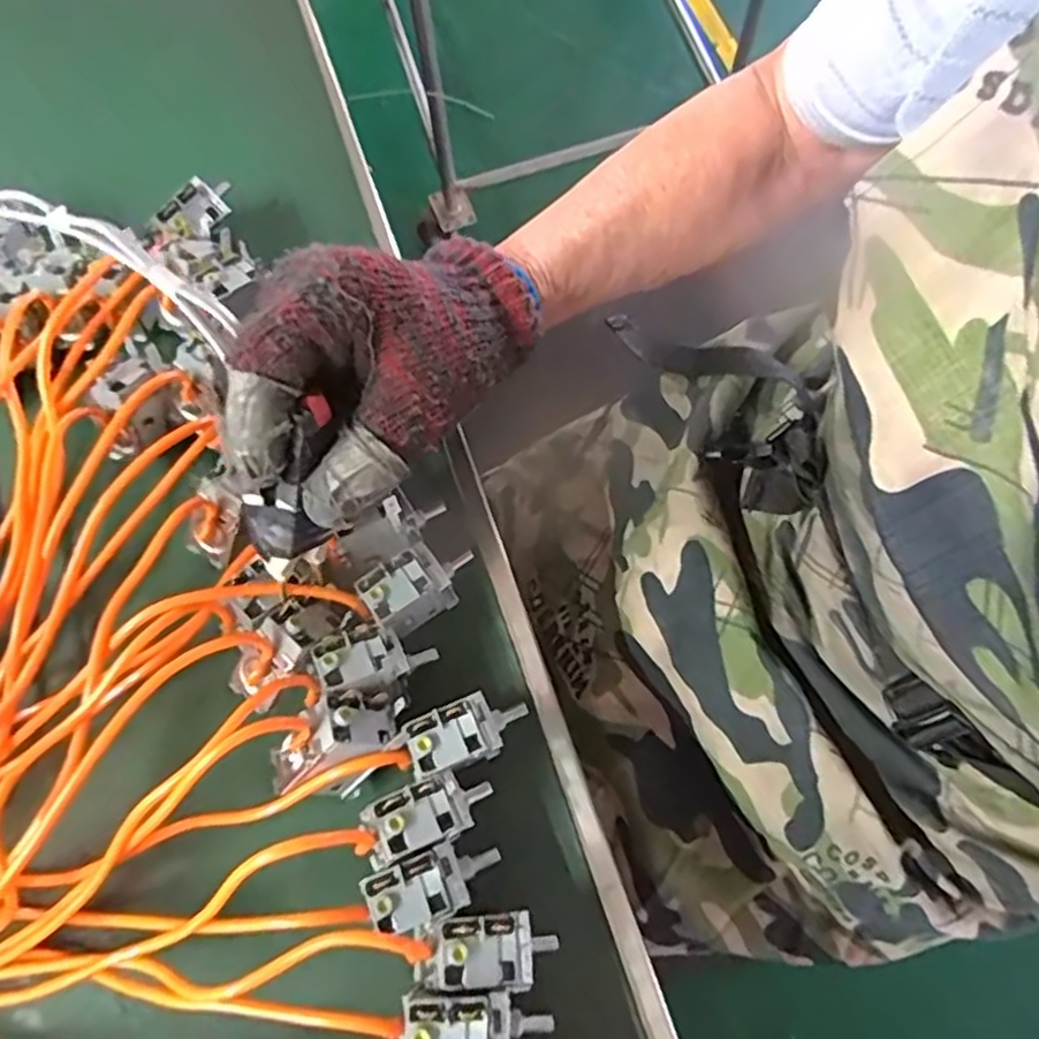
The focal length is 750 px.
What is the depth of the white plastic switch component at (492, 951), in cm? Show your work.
Opposite edges: (436, 947), (559, 947)
Actual size ≈ 4.7 cm
Apparent size = 559 − 436 = 123 px
Distance = focal length × actual size / apparent size = 750 × 4.7 / 123 = 28.7 cm
